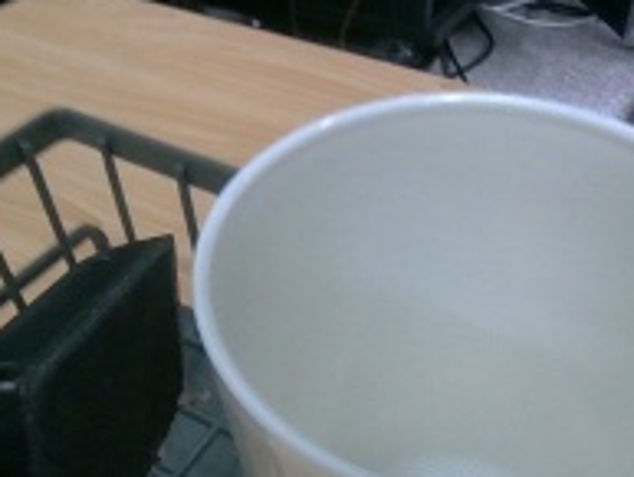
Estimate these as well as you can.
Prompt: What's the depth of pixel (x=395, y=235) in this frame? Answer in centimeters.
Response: 11.9cm

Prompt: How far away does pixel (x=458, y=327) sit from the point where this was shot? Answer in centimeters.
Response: 12.9cm

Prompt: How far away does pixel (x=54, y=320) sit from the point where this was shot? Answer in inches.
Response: 2.9in

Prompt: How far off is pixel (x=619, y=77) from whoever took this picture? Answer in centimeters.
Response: 158.2cm

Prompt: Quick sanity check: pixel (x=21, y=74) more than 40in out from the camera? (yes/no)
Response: No

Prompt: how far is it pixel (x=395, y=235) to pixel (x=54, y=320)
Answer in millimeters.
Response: 60mm

